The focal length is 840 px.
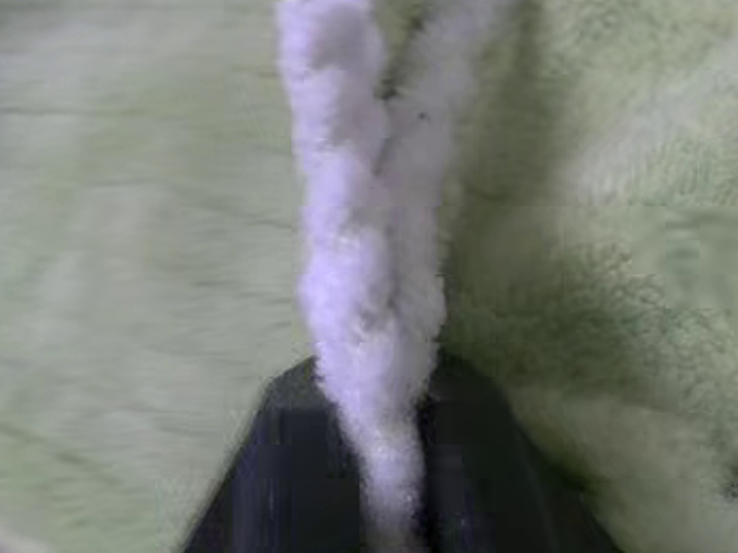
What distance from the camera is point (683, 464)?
8.2cm

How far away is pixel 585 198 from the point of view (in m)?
0.090

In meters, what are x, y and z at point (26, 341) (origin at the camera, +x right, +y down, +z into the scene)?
(-0.054, 0.010, 0.127)

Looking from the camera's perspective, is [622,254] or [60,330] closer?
[622,254]

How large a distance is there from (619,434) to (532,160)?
0.031 meters

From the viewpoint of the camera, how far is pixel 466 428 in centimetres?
7.0

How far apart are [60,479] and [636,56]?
0.303 ft

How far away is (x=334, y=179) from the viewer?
0.264 ft

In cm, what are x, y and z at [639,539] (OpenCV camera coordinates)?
(2.5, 2.4, 7.9)

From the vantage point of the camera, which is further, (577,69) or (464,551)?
(577,69)

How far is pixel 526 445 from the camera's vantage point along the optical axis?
70 millimetres

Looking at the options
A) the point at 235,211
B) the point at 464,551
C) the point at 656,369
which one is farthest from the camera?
the point at 235,211

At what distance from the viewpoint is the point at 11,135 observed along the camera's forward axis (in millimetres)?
155

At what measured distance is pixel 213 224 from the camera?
0.395 feet

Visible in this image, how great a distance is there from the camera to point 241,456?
0.226ft

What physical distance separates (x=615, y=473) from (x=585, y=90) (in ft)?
0.135

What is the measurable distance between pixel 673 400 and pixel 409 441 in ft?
0.097

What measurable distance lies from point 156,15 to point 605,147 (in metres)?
0.096

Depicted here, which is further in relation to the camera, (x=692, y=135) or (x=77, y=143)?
(x=77, y=143)

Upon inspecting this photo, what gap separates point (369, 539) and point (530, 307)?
0.117 feet

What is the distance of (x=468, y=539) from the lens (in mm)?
61

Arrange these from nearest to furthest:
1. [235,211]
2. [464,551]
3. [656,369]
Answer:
[464,551] → [656,369] → [235,211]

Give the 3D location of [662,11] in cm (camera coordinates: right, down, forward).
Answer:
(3.1, -2.8, 9.4)
